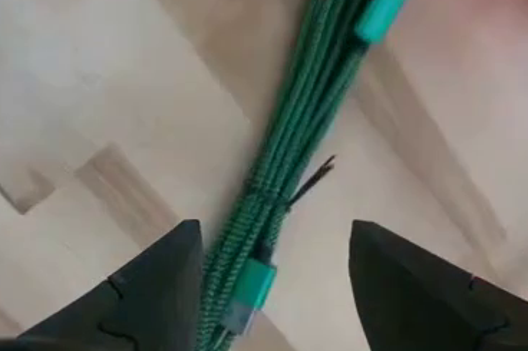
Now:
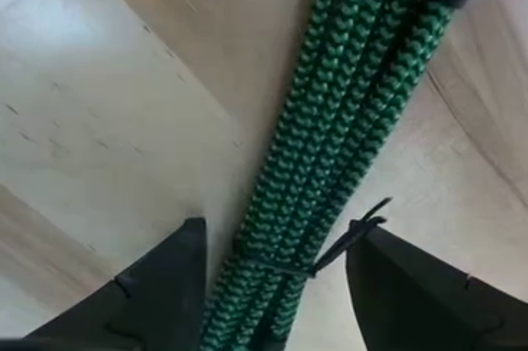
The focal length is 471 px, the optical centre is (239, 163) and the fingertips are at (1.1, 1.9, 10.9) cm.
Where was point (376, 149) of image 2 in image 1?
[326, 128]
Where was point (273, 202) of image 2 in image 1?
[267, 158]
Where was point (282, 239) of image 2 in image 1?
[272, 182]
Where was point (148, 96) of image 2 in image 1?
[205, 106]
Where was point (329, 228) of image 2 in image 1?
[301, 175]
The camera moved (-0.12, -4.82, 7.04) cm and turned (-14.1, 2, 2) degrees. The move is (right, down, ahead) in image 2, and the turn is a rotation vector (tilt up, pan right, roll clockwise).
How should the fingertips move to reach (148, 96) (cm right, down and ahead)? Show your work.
In image 1: (205, 106)
Lens distortion: small
With the camera's turn undone = (205, 106) rotated by (14.1, -2, -2) degrees = (181, -17)
Shift in y = -17 - 96 = -113 px
Pixels from centre = -17 - 163 = -180 px
Depth = (focal length * move down - pixels from centre * move ahead) / shift = (471 * (-4.82) - (-180) * 7.04) / (-113) = (-2270.22 - (-1267.2)) / (-113) = -1003.02 / (-113) = 8.9 cm
Right of the camera = (x - centre x) * depth / focal length = (148 - 239) * 8.9 / 471 = -1.7 cm
Down from the camera = (y - centre y) * depth / focal length = (96 - 163) * 8.9 / 471 = -1.3 cm
Offset = (right, down, depth) - fingertips = (-1.7, -1.3, 8.9) - (1.1, 1.9, 10.9) = (-2.8, -3.2, -2.0) cm
Between the fingers? no
